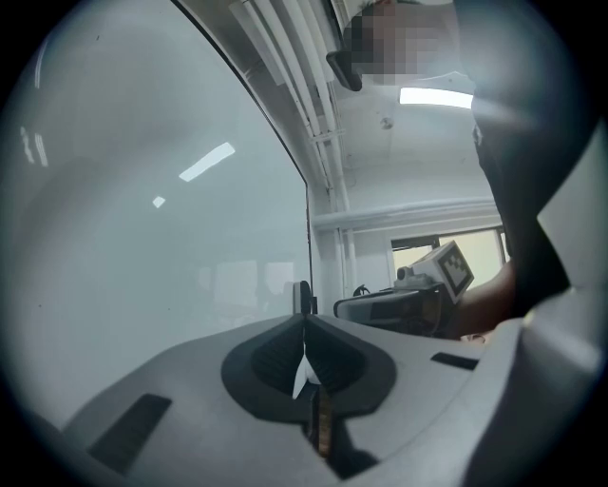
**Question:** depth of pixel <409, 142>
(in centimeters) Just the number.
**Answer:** 189.4

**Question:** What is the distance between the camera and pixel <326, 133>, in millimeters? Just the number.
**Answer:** 1387

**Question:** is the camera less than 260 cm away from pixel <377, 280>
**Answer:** Yep

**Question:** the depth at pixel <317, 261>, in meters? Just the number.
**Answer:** 2.202

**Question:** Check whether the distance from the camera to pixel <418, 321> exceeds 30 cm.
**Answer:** Nope

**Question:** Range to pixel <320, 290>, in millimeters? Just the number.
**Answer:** 2185

